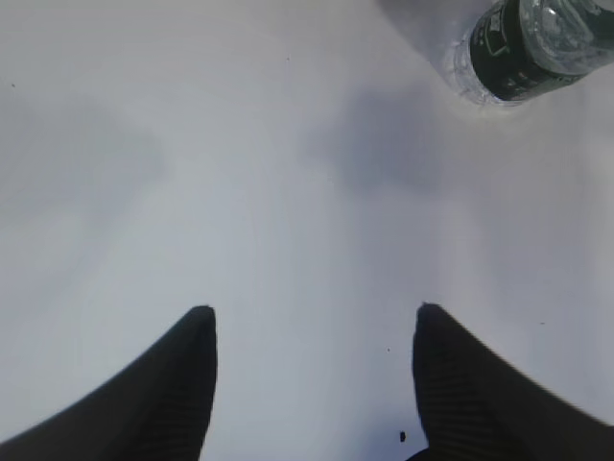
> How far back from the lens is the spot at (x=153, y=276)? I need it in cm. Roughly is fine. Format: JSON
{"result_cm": 28}
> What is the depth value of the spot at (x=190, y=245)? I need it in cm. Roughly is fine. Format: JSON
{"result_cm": 28}
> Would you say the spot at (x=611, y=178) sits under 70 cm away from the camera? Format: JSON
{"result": true}
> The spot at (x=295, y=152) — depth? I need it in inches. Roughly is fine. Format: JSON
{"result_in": 11}
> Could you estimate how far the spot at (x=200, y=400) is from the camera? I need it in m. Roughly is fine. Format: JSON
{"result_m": 0.10}
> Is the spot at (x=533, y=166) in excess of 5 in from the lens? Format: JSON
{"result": true}
